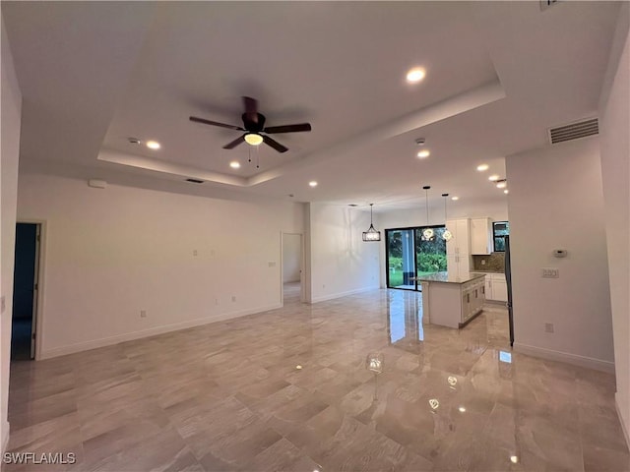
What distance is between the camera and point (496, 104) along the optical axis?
102 inches

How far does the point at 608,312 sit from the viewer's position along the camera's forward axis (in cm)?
326

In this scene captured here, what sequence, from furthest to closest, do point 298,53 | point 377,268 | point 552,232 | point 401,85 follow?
1. point 377,268
2. point 552,232
3. point 401,85
4. point 298,53

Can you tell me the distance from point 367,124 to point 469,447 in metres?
3.33

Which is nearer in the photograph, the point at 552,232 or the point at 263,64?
the point at 263,64

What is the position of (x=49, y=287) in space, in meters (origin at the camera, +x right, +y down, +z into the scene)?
(-3.97, 0.77, 4.02)

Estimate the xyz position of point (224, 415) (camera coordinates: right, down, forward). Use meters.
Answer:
(-0.85, 1.69, 2.53)

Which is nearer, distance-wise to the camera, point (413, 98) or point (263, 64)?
point (263, 64)

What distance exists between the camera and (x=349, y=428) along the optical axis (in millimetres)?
2297

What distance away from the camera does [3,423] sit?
2.11 metres

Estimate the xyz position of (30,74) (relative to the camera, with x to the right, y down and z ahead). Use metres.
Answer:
(-2.18, -1.24, 2.05)

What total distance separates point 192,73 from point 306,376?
340 cm

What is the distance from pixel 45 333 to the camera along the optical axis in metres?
3.95

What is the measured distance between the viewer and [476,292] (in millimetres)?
6039

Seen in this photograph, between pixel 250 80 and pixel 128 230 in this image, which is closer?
pixel 250 80

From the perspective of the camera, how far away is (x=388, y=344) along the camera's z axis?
14.0 ft

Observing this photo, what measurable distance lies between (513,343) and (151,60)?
555 centimetres

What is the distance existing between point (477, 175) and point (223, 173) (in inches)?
194

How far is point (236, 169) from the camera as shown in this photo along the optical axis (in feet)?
17.0

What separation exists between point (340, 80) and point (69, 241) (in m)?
4.69

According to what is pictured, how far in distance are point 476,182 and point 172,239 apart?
6340 millimetres

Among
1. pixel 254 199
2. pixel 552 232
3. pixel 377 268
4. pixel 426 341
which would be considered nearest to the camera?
pixel 552 232

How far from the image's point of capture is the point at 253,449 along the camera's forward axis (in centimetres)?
209
